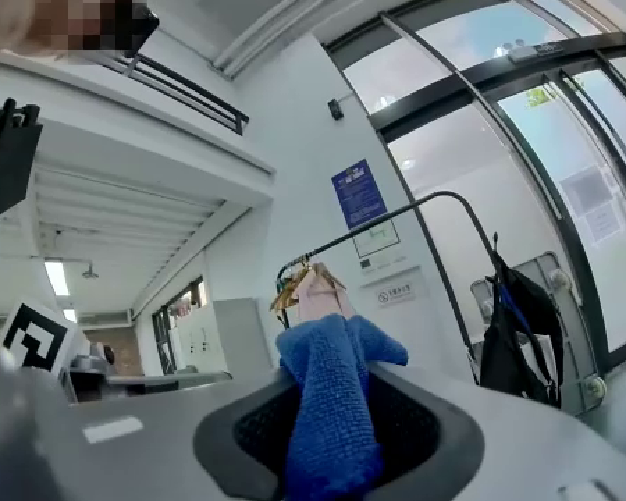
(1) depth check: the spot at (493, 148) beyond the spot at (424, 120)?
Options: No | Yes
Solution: No
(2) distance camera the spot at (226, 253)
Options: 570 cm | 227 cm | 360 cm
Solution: 227 cm
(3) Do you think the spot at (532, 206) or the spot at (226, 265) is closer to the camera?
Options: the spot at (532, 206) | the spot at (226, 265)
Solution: the spot at (532, 206)
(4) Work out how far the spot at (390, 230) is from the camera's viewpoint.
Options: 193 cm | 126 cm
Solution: 126 cm
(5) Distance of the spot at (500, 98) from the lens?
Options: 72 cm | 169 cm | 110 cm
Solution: 110 cm
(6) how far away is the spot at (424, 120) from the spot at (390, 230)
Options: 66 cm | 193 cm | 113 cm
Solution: 113 cm
